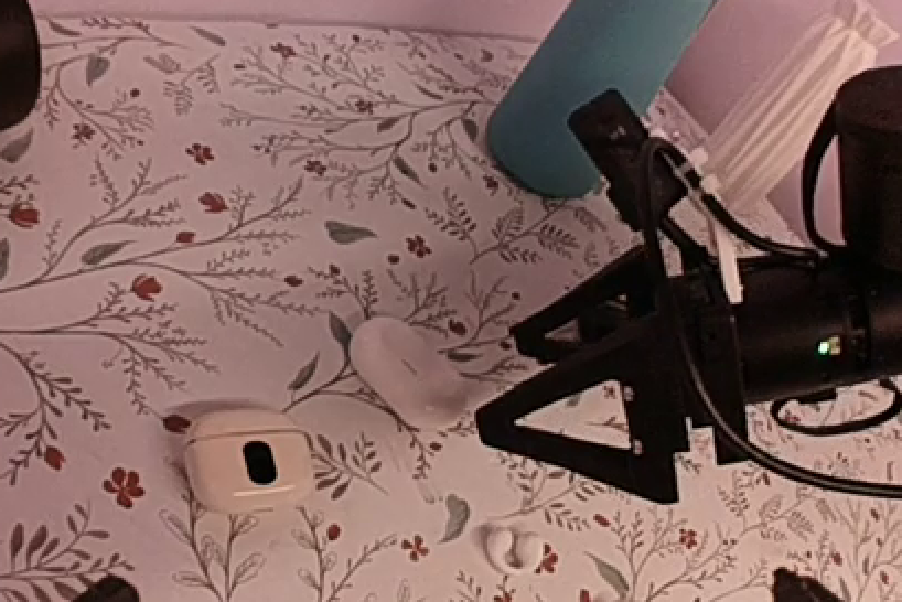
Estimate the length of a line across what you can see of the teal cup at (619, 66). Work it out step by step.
Actual size ≈ 8.6 cm
Endpoints: (556, 23), (658, 92)
Size in the image = √((658 - 556)² + (92 - 23)²) = 123 px
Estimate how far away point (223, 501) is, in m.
0.274
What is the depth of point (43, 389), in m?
0.282
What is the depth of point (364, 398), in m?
0.362
